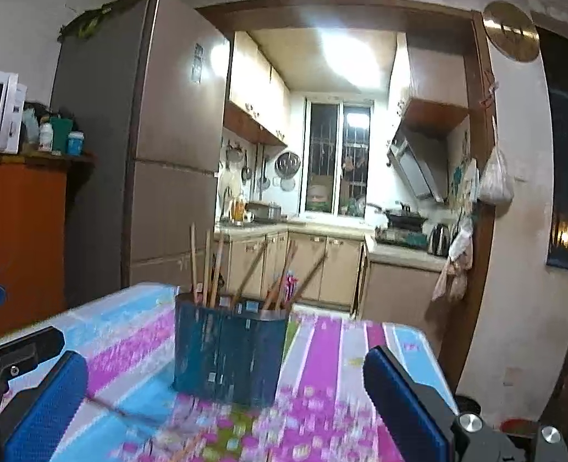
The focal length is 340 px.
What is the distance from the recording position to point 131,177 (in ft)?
3.321

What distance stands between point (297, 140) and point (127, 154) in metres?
2.935

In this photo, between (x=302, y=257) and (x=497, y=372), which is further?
(x=302, y=257)

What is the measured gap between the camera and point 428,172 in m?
2.233

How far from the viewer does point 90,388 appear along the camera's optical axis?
37.0cm

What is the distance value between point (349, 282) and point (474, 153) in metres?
1.981

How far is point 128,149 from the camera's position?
3.335 ft

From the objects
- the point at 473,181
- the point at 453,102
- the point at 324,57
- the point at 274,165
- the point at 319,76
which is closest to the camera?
the point at 473,181

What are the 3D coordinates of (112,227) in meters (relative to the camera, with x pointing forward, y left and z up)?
(1.048, 0.579, 0.018)

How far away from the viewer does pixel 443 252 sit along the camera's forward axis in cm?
193.6

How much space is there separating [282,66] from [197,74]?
2016 mm

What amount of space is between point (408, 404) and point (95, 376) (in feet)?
1.545

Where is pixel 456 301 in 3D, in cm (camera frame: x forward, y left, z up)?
(146.2, -84.7, -31.3)

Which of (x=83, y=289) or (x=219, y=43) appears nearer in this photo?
(x=83, y=289)

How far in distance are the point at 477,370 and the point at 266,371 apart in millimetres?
1494

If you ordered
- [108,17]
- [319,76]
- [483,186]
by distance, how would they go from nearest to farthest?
[108,17], [483,186], [319,76]

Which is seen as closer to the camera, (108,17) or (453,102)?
(108,17)

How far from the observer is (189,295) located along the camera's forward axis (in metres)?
0.444

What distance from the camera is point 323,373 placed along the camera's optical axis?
52.3 centimetres

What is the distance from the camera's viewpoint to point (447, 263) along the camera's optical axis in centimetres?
153.4

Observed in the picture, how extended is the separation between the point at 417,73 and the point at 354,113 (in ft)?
6.892

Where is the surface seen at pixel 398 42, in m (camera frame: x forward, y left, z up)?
(2.042, -0.863, 1.339)

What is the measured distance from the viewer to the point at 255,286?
252.8 centimetres
